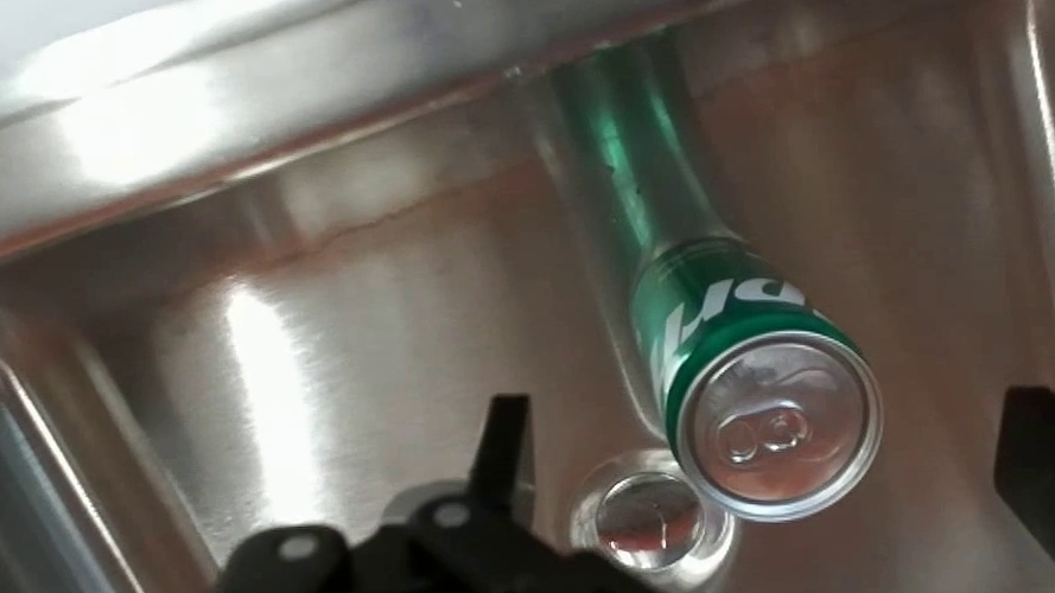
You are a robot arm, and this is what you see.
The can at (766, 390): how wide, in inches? 2.0
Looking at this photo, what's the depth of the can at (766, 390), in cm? 22.1
